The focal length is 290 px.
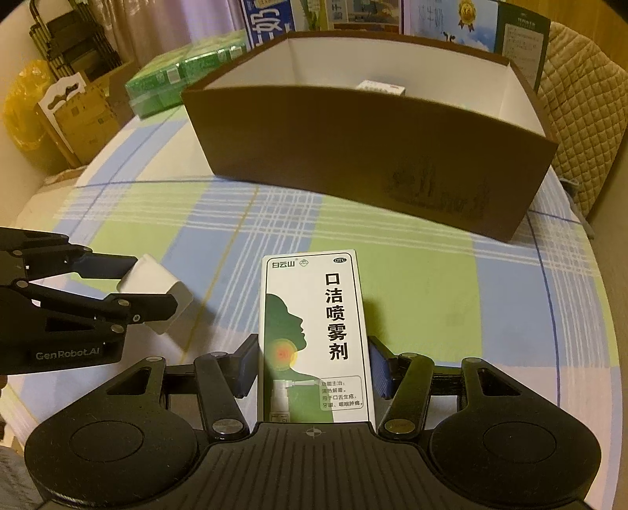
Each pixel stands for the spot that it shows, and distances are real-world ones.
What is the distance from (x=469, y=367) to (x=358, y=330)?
0.192 ft

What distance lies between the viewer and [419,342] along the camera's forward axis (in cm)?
19.8

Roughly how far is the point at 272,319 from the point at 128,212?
1.015 ft

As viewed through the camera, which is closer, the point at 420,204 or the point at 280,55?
the point at 420,204

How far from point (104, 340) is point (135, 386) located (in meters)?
0.055

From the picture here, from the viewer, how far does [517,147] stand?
0.516 ft

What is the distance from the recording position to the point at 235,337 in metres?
0.216

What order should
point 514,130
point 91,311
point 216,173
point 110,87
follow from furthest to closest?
point 110,87 > point 216,173 > point 514,130 > point 91,311

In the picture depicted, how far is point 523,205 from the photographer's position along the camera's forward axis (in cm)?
19.3

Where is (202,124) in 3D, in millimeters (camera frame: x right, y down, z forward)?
(-116, -154, 266)

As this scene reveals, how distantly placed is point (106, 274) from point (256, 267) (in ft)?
0.420

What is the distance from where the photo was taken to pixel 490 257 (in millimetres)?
229

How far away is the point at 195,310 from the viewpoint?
235mm

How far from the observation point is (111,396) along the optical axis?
58mm

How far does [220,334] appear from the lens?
21.9 centimetres

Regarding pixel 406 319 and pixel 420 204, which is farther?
pixel 420 204

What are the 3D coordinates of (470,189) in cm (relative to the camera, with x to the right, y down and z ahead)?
(12.8, -6.7, 20.9)
